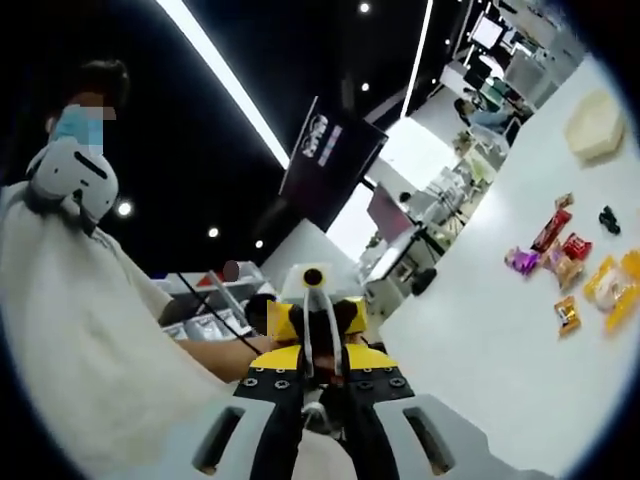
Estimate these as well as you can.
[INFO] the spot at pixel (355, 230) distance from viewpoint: 4.4 m.
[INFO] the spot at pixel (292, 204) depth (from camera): 1.1 m.
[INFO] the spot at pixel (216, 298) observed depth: 2.1 m.
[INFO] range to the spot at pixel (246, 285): 2.6 m.
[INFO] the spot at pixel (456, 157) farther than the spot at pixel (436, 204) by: 1.1 m.
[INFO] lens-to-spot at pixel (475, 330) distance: 0.2 m.
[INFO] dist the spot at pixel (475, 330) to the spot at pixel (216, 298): 2.3 m.
